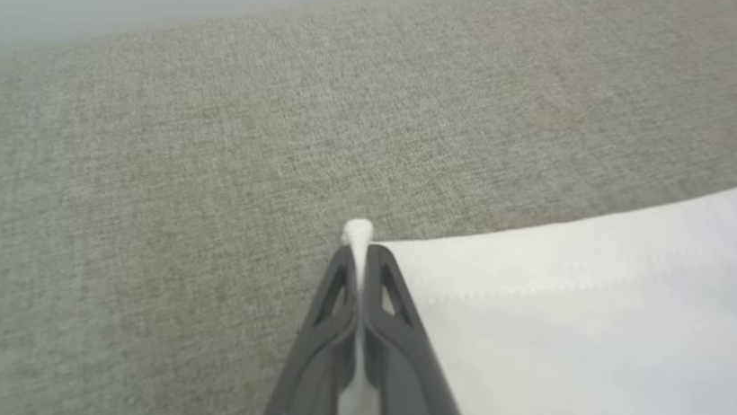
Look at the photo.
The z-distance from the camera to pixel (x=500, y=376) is 9.0 centimetres.
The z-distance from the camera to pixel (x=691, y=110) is 13.1 centimetres.
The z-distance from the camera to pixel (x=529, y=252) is 10.5 centimetres.
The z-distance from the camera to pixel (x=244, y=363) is 8.7 centimetres.
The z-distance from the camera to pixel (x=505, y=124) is 12.5 centimetres.
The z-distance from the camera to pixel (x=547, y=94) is 13.2 centimetres.
